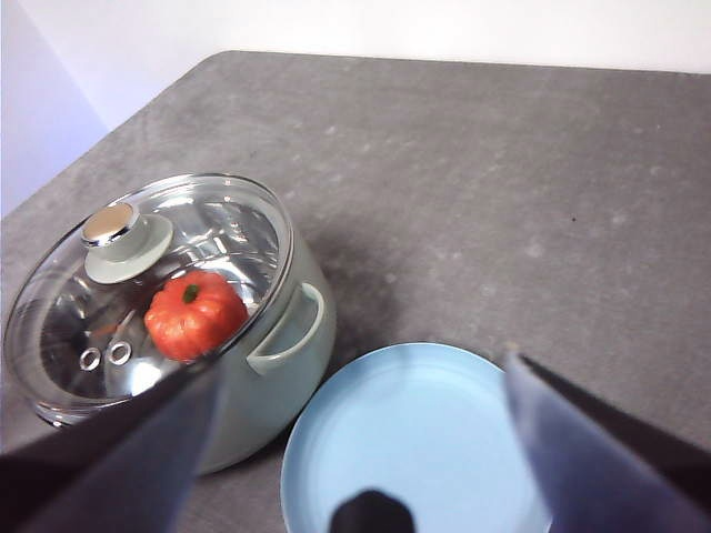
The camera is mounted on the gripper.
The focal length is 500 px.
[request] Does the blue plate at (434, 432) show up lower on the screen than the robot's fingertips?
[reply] yes
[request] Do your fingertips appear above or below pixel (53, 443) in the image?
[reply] above
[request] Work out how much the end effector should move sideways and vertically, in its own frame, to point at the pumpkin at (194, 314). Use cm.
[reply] 13.7 cm left, 11.2 cm down
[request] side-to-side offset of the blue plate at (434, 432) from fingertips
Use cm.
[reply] 5.7 cm right
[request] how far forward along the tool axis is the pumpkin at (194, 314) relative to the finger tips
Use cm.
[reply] 24.9 cm
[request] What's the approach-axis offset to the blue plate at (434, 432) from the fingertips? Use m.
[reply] 0.210 m
